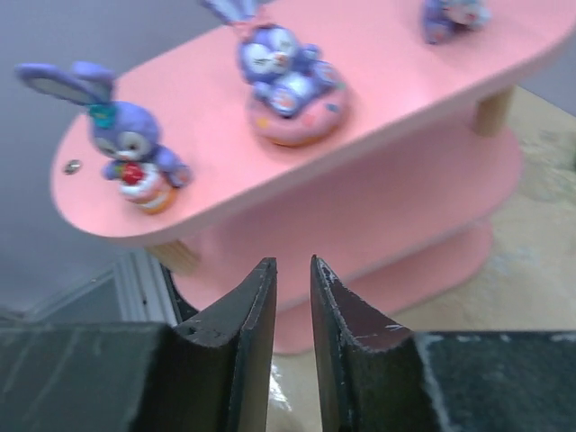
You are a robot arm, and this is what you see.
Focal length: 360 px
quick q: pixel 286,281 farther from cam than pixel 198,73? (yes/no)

yes

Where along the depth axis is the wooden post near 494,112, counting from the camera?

34.9 centimeters

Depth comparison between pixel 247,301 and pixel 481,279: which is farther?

pixel 481,279

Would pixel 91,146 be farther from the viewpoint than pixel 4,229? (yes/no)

no

